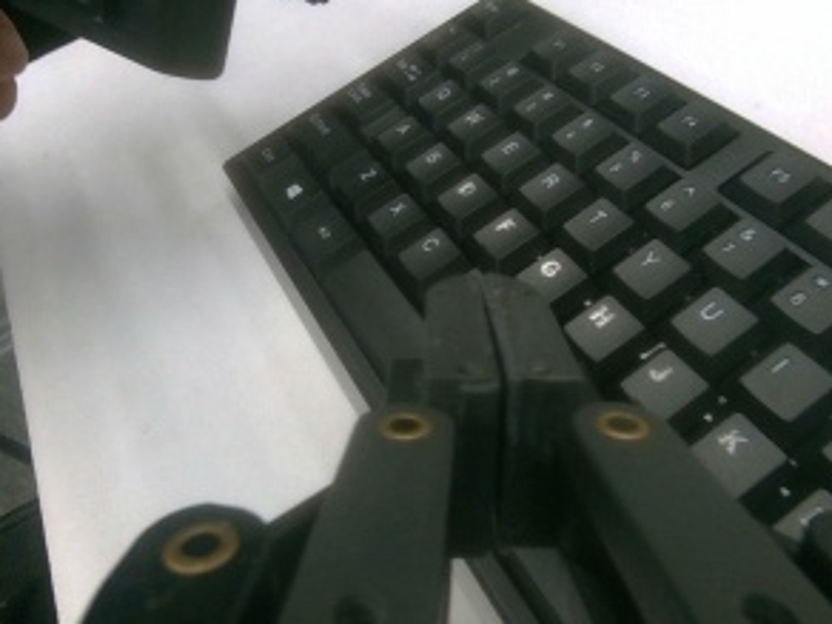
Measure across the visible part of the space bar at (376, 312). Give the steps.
True span ≈ 1.7 cm
Opposite edges: (349, 330), (404, 295)
Apparent span = √((404 − 349)² + (330 − 295)²) = 65 px
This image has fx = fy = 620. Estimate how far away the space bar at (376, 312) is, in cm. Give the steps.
Distance = focal length × true span ÷ apparent span = 620 × 1.7 ÷ 65 = 16.2 cm
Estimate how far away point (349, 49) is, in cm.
27.5
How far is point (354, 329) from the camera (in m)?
0.165
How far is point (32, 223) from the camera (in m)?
0.255
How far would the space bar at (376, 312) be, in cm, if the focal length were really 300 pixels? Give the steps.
Distance = focal length × true span ÷ apparent span = 300 × 1.7 ÷ 65 = 7.8 cm
